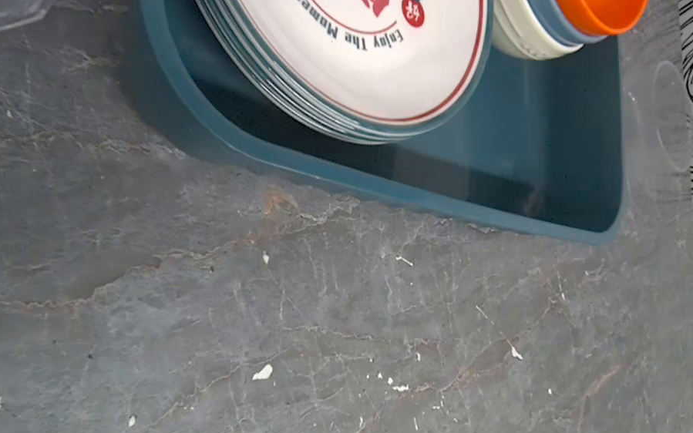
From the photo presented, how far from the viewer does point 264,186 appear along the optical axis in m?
0.27

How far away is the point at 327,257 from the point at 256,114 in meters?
0.08

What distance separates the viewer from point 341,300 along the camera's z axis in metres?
0.30

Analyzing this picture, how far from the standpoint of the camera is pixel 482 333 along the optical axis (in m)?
0.37

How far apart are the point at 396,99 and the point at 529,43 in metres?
0.13

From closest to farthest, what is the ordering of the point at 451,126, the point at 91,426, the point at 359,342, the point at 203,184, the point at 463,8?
the point at 91,426 < the point at 203,184 < the point at 359,342 < the point at 463,8 < the point at 451,126

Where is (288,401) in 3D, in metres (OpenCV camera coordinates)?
(-0.030, 0.090, 0.267)

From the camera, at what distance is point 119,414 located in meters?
0.22

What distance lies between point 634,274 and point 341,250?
394 mm

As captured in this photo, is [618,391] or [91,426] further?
[618,391]

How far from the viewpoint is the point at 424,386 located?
0.33m

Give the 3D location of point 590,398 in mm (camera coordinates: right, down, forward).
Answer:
(219, 153, 460)

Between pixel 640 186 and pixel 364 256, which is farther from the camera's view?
pixel 640 186

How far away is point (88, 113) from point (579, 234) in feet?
0.94

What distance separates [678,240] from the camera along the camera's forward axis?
631mm

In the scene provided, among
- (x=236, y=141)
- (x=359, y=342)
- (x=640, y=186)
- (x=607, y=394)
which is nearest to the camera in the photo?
(x=236, y=141)

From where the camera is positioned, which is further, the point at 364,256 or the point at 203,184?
the point at 364,256

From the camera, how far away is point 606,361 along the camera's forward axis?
48.5 centimetres

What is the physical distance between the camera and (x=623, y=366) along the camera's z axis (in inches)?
19.93

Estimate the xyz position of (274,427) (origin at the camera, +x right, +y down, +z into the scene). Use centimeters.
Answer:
(-3.6, 10.1, 26.1)

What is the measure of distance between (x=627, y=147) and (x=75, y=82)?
54.4 cm

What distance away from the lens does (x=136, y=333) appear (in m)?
0.22

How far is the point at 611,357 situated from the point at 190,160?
439 millimetres
